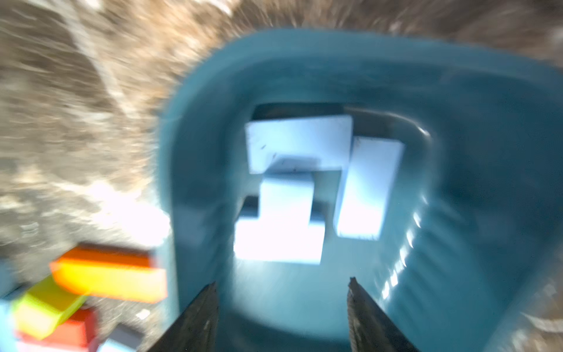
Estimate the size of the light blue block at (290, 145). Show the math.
Physical span ~ 6.1 cm
Edge pixels: (247, 148), (351, 141)
Apparent span = sqrt((351 - 247)**2 + (148 - 141)**2) = 104 px
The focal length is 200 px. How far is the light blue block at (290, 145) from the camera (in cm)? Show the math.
Distance = focal length * physical span / apparent span = 200 * 6.1 / 104 = 11.7 cm
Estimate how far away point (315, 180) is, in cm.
13.9
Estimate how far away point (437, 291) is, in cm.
12.4
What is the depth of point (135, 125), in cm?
13.5
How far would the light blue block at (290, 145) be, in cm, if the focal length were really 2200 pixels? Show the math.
Distance = focal length * physical span / apparent span = 2200 * 6.1 / 104 = 129.0 cm
